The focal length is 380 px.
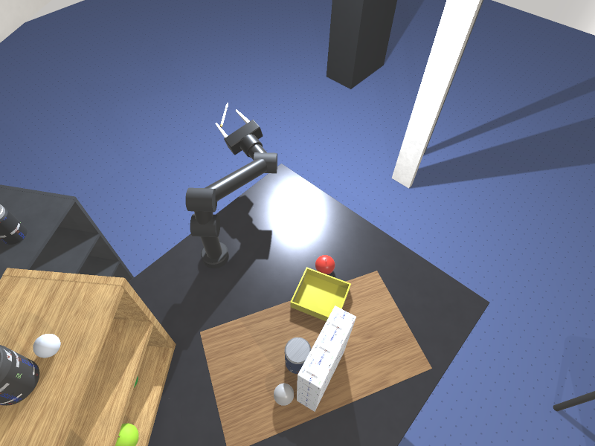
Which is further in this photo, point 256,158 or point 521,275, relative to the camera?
point 521,275

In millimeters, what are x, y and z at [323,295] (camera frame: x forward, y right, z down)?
(1261, 85, 240)

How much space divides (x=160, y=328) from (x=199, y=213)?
1.110 ft

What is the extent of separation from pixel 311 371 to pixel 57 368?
1.643 feet

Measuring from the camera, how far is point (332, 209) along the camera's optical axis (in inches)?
58.09

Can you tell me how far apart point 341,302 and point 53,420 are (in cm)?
82.0

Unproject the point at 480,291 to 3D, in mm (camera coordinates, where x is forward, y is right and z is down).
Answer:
(2173, 1043, 393)

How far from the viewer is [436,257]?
7.554 ft

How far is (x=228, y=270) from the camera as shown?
51.86 inches

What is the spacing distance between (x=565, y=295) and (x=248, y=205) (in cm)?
190.9

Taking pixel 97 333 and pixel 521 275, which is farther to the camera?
pixel 521 275

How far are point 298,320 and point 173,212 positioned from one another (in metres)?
1.555

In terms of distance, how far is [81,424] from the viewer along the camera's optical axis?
83.5 cm

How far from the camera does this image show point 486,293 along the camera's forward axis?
2.165 m

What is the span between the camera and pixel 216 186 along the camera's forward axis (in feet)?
3.764

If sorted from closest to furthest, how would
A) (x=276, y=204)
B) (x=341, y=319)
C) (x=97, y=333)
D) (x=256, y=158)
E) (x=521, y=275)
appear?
(x=97, y=333)
(x=341, y=319)
(x=256, y=158)
(x=276, y=204)
(x=521, y=275)

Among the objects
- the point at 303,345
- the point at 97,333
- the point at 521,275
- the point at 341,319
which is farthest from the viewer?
the point at 521,275

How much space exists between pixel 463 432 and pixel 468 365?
12.45 inches

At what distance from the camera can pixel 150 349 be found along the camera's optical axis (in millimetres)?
1138

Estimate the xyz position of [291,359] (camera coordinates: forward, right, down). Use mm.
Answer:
(1034, -15, 371)

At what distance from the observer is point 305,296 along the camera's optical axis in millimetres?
1259

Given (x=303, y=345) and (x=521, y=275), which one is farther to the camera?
(x=521, y=275)

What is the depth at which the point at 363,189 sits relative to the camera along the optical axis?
102.98 inches
